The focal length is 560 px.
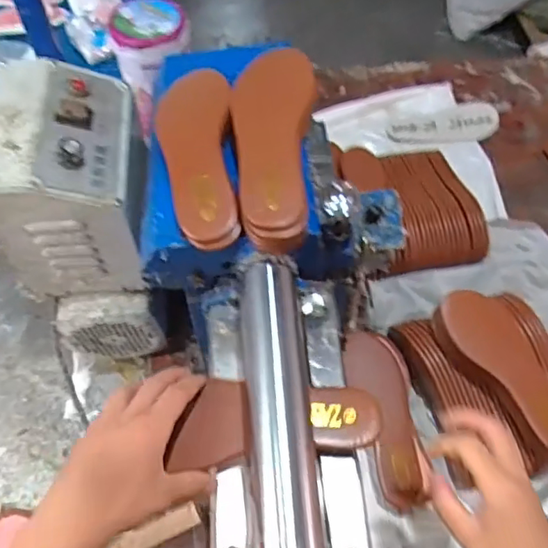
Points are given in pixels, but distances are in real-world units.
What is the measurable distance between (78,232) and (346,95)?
744 millimetres

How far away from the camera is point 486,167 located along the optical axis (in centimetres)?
103.2

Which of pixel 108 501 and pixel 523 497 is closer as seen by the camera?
pixel 108 501

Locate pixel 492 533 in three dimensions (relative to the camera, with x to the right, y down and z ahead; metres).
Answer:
(0.170, 0.203, 0.434)

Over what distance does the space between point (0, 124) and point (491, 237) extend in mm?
698

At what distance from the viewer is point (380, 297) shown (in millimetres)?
830

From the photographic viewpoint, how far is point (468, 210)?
2.903 feet

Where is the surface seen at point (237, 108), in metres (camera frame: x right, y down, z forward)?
(-0.036, -0.166, 0.556)

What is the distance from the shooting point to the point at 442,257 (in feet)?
2.766

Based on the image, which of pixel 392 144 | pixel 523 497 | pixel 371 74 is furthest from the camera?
pixel 371 74

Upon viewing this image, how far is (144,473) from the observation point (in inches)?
16.57

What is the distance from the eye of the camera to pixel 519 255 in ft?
2.891

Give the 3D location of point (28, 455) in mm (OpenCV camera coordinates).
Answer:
(-333, 246, 754)

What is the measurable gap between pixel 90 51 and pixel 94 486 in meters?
0.999

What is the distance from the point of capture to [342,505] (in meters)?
0.477

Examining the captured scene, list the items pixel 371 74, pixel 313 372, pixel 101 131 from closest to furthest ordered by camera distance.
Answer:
pixel 313 372 → pixel 101 131 → pixel 371 74

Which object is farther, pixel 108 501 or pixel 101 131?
pixel 101 131

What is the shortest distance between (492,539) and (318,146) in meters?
0.466

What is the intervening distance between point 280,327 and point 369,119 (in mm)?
695

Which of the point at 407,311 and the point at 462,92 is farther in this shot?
the point at 462,92

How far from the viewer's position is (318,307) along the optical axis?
582 mm

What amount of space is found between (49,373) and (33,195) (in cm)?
38.0

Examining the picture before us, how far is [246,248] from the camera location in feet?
1.709
